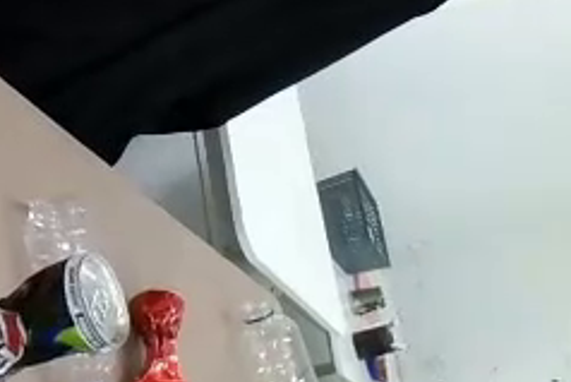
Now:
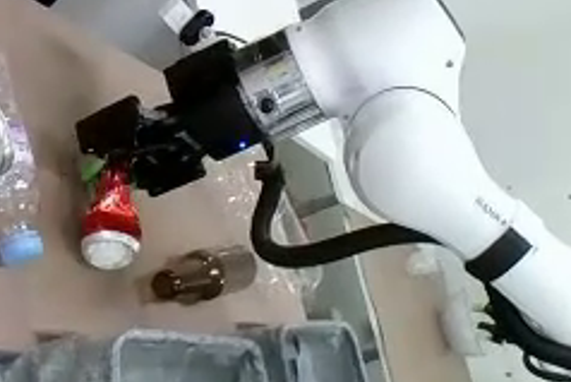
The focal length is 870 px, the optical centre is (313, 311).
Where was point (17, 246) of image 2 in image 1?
out of view
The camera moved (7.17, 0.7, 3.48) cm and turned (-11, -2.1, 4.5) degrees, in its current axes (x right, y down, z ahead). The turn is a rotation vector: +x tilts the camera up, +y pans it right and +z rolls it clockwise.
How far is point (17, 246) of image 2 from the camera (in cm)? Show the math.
In image 1: out of view, so can't triangulate
Depth ≈ 58.8 cm
